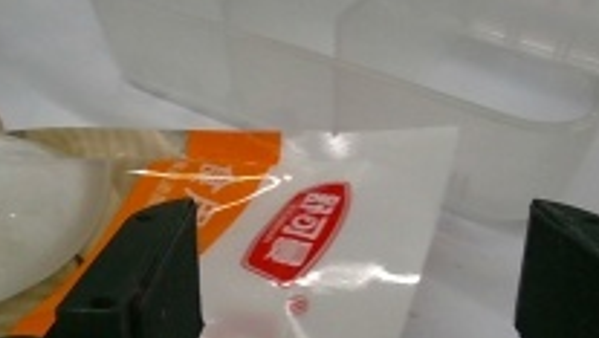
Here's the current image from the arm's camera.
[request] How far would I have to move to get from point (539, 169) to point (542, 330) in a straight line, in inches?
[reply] Around 4.5 in
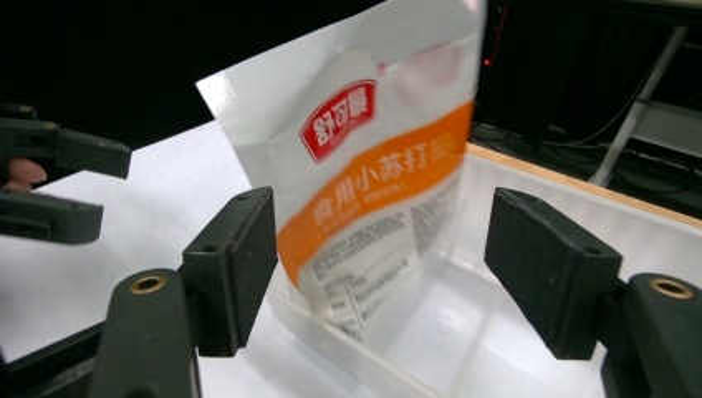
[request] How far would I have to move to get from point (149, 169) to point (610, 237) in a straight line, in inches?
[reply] Around 16.5 in
